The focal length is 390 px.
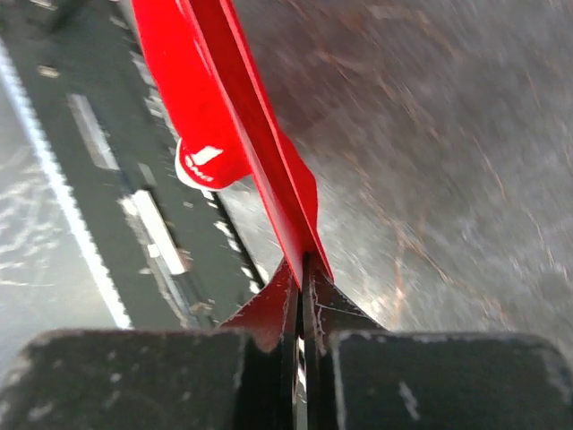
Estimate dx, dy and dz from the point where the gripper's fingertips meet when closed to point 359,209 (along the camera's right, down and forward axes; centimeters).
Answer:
(3.9, -2.1, 9.0)

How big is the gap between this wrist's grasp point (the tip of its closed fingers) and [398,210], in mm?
103

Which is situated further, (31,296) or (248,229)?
(31,296)

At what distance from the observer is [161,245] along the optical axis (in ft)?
0.971

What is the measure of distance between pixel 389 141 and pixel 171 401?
0.219 metres

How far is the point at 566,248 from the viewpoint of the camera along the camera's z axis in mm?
197

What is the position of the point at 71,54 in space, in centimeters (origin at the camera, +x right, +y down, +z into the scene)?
(-17.2, -12.9, 31.8)

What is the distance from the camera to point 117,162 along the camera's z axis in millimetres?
307

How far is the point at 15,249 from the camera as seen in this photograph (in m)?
0.356

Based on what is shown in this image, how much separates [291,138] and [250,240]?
0.246 ft

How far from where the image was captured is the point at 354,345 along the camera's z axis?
0.108 feet

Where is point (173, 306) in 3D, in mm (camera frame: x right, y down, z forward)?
(-84, 69, 294)

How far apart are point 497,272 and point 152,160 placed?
24.6 cm

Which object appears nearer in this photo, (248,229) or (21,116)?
(248,229)

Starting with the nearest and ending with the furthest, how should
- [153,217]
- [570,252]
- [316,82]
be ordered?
[570,252] < [316,82] < [153,217]

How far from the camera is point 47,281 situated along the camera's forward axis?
343 mm

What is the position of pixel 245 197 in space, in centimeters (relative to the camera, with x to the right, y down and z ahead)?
(-2.7, -1.2, 26.8)

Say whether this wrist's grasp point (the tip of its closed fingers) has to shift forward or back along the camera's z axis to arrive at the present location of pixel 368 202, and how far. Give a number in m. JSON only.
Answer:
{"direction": "forward", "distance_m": 0.087}

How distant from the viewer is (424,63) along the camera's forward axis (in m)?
0.219

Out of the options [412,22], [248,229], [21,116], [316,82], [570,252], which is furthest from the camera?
[21,116]

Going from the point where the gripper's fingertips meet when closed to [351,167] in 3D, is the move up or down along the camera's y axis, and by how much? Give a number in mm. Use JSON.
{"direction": "up", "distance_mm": 47}

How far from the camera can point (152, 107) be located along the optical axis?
293 mm

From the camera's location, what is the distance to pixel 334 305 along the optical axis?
0.091 metres

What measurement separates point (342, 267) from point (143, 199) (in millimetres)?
161

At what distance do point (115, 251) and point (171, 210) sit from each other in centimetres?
6.2

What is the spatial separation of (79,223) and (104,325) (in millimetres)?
86

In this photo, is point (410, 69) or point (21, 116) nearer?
point (410, 69)
